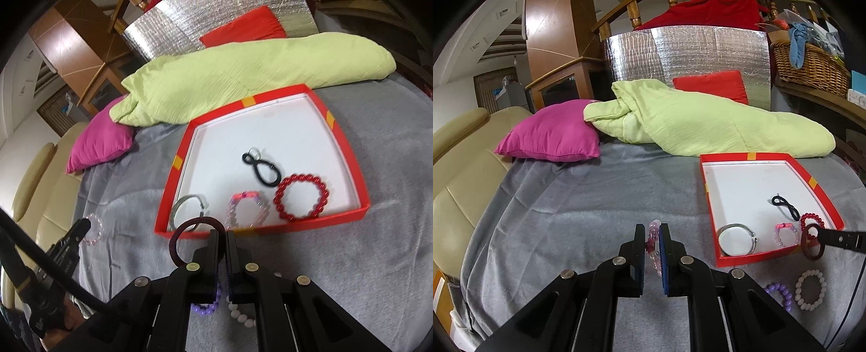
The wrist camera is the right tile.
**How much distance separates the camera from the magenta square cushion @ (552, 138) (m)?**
0.450 meters

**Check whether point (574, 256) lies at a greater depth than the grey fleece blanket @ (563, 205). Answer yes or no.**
No

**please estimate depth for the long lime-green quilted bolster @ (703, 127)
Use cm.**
40.4 centimeters

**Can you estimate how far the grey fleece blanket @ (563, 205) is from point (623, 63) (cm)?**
91.1 centimeters

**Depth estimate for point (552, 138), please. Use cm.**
45.0 centimeters

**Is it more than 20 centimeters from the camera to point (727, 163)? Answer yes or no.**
Yes

